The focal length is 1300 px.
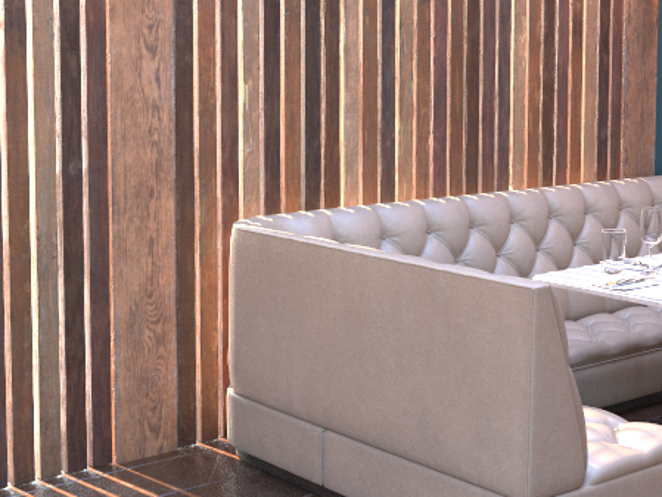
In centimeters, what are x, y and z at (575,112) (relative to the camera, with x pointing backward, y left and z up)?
(-608, -116, 64)

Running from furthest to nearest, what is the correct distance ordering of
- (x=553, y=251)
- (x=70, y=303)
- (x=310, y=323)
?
(x=553, y=251)
(x=70, y=303)
(x=310, y=323)

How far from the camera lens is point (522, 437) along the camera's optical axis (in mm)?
3614

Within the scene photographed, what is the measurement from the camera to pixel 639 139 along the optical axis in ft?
20.9

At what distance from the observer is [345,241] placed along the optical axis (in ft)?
16.6

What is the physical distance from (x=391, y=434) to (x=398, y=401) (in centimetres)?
11

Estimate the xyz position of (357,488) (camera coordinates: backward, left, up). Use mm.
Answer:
(-4236, -89, -762)

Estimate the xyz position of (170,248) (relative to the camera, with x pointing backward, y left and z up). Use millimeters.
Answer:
(-4852, 582, 4)

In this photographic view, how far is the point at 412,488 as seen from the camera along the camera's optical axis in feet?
13.2

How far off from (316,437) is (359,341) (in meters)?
0.42

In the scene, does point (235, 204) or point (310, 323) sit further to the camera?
point (235, 204)

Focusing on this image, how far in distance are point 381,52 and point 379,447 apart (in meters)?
1.86

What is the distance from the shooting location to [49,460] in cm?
469

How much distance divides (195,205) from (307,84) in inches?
26.1

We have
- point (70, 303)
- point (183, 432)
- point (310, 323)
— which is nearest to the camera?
point (310, 323)

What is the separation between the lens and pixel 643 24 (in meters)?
6.29

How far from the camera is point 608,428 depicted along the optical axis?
409 cm

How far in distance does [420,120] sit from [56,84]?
1628 millimetres

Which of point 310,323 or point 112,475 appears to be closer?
point 310,323

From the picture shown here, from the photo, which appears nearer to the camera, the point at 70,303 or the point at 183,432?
the point at 70,303

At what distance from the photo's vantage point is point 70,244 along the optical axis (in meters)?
4.62

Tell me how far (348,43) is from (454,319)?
1787 mm

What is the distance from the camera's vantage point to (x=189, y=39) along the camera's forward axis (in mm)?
4787
